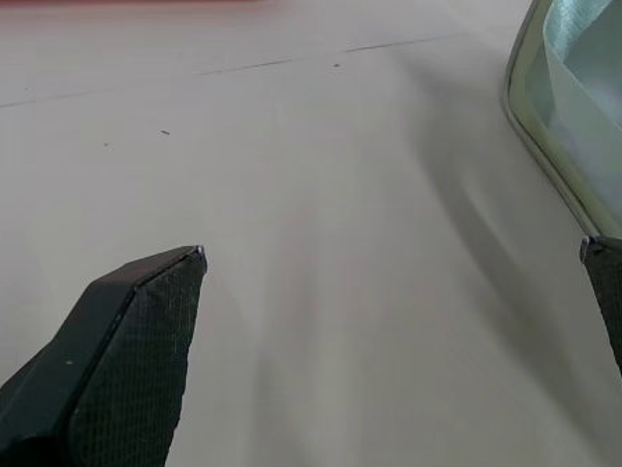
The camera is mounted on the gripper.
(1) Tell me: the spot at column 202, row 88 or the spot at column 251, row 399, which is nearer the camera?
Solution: the spot at column 251, row 399
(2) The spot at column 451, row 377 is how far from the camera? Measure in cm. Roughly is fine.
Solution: 19 cm
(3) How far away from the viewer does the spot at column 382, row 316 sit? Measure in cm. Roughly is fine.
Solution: 20 cm
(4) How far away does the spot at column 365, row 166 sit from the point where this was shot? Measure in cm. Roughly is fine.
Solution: 27 cm
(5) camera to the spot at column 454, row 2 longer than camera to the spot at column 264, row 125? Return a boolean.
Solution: true
